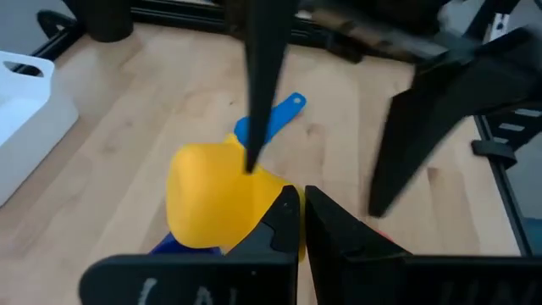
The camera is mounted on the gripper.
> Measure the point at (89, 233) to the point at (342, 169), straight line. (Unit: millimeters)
310 millimeters
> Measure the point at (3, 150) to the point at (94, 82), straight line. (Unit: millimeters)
191 millimeters
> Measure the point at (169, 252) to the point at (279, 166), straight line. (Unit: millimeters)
174 millimeters
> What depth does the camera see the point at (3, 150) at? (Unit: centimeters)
29.9 centimeters
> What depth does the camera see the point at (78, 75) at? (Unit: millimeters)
460 millimeters
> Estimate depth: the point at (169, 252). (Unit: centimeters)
24.0 centimeters
